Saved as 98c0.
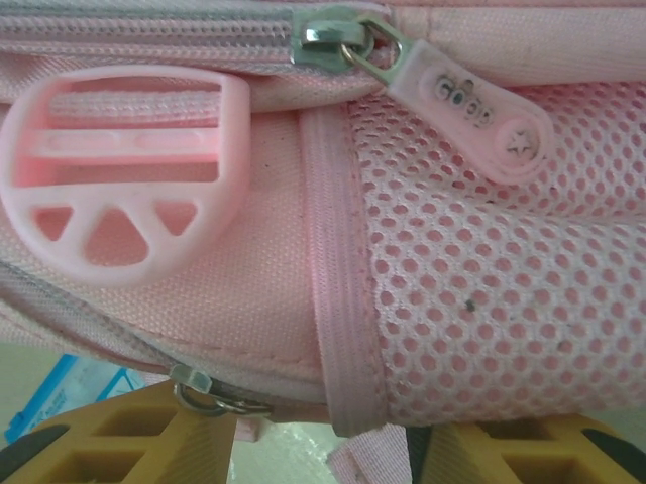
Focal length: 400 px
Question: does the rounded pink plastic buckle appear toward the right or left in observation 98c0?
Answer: Left.

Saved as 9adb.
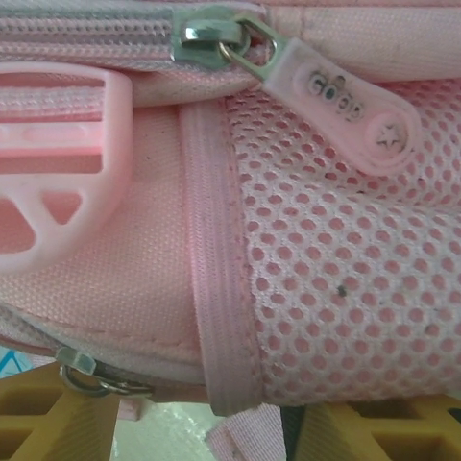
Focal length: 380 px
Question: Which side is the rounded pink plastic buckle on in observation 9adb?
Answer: Left.

